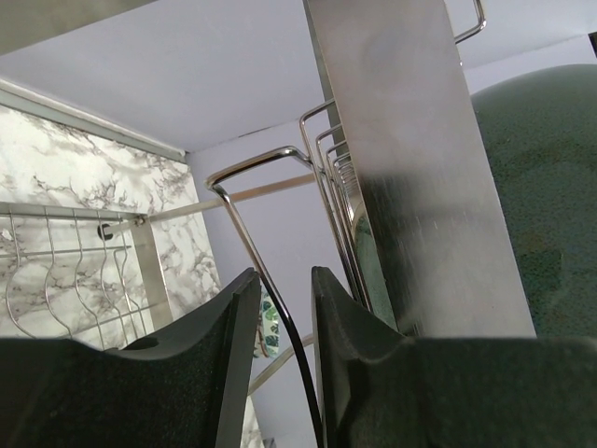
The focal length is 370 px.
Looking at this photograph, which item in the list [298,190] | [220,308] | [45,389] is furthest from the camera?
[298,190]

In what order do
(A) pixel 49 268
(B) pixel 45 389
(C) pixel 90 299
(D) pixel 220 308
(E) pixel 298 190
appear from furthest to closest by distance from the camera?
(E) pixel 298 190
(C) pixel 90 299
(A) pixel 49 268
(D) pixel 220 308
(B) pixel 45 389

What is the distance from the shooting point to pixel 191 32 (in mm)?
437

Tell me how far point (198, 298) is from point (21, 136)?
42.1cm

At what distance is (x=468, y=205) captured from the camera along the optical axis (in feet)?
0.319

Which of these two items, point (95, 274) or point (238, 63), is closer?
point (95, 274)

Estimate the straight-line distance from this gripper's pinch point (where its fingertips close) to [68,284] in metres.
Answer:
0.384

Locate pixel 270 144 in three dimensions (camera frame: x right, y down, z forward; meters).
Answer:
(-0.076, -0.207, 0.893)

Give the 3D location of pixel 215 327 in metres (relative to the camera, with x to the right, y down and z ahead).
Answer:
(-0.020, 0.023, 0.085)

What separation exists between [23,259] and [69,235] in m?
0.073

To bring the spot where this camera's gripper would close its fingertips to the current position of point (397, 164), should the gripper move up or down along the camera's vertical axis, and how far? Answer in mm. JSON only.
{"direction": "up", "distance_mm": 36}

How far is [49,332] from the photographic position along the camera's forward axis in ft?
1.251

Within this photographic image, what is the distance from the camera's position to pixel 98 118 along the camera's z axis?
570 mm

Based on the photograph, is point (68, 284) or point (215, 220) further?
point (215, 220)

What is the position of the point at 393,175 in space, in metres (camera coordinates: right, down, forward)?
(0.025, -0.014, 0.099)

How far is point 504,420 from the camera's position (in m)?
0.029

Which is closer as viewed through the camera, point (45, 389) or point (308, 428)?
point (45, 389)

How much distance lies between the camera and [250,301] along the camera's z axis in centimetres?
11.7

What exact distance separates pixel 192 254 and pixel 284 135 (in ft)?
1.178

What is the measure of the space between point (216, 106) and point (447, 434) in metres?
0.709

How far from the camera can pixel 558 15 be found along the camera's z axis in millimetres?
658

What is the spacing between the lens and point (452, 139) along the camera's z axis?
97 mm

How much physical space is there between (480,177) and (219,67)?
1.725 ft

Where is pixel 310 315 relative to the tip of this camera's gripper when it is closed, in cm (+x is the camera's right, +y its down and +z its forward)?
(2.7, 18.8, 73.1)

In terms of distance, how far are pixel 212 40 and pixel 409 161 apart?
453 millimetres

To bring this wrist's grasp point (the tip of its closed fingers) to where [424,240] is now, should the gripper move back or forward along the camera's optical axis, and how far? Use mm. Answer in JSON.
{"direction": "back", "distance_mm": 51}

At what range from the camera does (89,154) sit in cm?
52.1
